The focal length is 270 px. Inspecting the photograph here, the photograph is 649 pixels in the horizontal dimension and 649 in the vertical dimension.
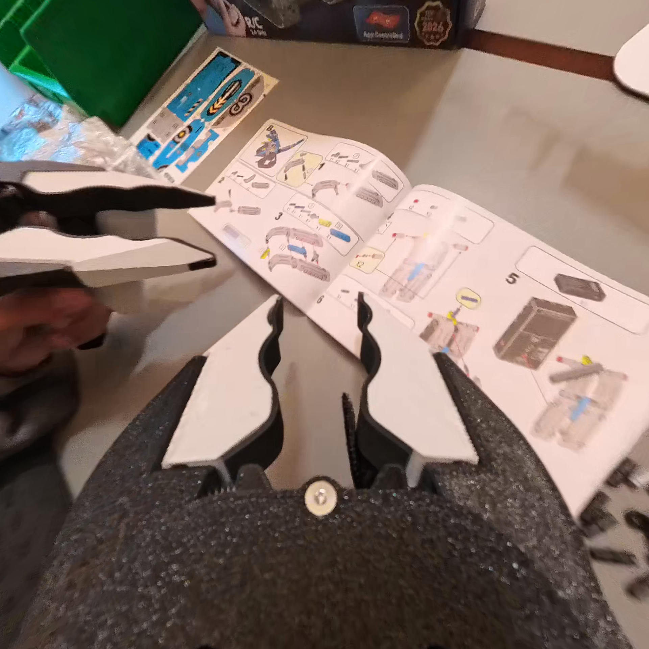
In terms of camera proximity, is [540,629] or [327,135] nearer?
[540,629]

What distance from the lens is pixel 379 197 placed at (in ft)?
0.67

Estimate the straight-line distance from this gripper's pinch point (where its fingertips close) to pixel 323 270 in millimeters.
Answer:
57

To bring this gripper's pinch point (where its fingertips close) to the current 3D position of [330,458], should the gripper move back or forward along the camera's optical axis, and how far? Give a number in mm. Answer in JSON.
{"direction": "forward", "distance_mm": 25}

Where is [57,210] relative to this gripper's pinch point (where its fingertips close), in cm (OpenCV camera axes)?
(-15.9, -5.3, 1.1)

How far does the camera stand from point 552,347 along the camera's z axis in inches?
6.12

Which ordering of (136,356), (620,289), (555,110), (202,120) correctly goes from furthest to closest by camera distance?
(202,120), (136,356), (555,110), (620,289)

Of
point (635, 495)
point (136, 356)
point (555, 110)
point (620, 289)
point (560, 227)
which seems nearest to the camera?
point (635, 495)

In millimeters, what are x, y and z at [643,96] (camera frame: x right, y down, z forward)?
(212, -152, 181)

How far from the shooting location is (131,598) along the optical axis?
40 millimetres

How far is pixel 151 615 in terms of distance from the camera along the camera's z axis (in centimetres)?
3.9

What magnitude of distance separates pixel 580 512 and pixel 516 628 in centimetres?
14.9

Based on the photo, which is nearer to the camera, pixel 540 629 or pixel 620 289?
pixel 540 629

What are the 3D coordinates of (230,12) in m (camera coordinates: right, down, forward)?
(-0.105, -0.350, 0.306)

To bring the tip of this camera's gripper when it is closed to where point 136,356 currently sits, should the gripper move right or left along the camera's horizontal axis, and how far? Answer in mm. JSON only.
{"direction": "left", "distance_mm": 169}

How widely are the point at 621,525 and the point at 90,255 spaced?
0.29 metres

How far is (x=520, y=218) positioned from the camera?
0.18 m

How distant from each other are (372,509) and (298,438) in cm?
14.6

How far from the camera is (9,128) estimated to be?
409 millimetres

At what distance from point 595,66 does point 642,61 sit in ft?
0.08

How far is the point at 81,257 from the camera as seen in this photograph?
0.13m

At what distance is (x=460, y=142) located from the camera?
211 mm

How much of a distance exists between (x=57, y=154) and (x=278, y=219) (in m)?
0.30

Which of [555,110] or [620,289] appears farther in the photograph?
[555,110]

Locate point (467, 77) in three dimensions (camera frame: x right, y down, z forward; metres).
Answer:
(0.118, -0.203, 0.224)

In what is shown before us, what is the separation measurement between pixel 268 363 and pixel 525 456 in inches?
3.12

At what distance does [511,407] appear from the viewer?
15.4 centimetres
